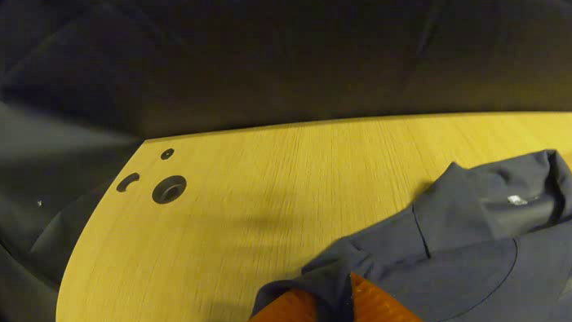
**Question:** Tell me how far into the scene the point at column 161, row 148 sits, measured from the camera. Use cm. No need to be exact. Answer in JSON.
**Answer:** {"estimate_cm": 40}

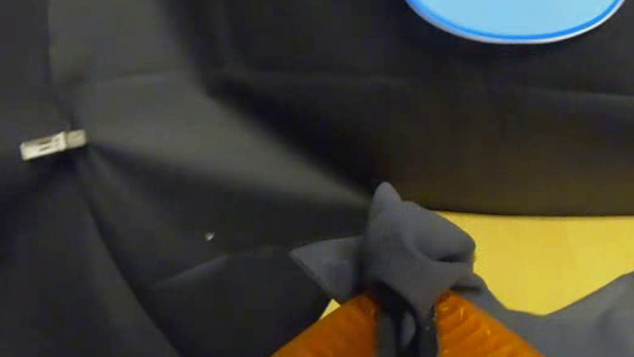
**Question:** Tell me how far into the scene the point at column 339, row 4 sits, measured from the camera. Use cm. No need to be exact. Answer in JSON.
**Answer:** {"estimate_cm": 43}

